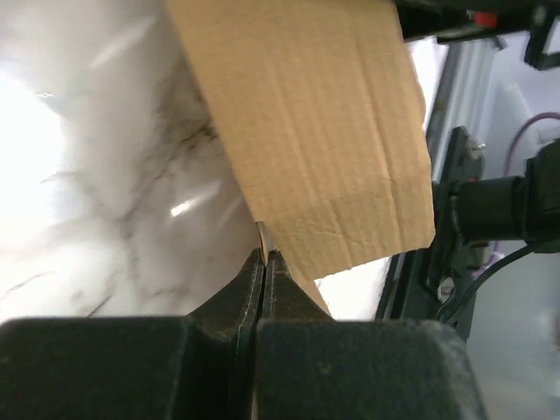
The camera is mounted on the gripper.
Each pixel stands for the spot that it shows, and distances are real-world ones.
Euclidean the spot at pixel (432, 87)–the spot at pixel (185, 127): 29.6 centimeters
Euclidean the spot at pixel (97, 54)–the spot at pixel (182, 263): 10.5 centimeters
Euclidean the spot at pixel (293, 223)–the spot at pixel (353, 145): 3.1 centimeters
the spot at pixel (353, 145) depth estimate: 10.7 centimeters
